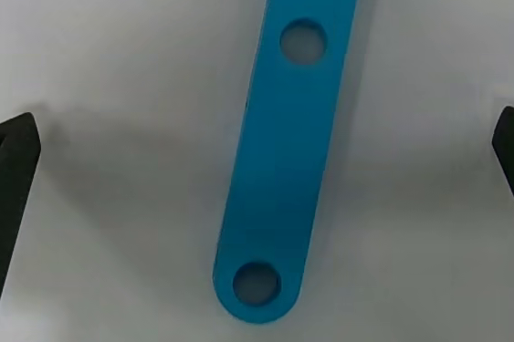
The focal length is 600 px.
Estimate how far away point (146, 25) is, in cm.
13.3
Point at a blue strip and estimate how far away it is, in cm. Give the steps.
Position in the image: (287, 124)
Edges: (257, 59), (341, 75)
Apparent size = √((341 − 257)² + (75 − 59)²) = 86 px
Physical size ≈ 1.8 cm
Depth = focal length × physical size / apparent size = 600 × 1.8 / 86 = 12.6 cm
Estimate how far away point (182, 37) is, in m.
0.13
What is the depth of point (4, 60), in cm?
13.4
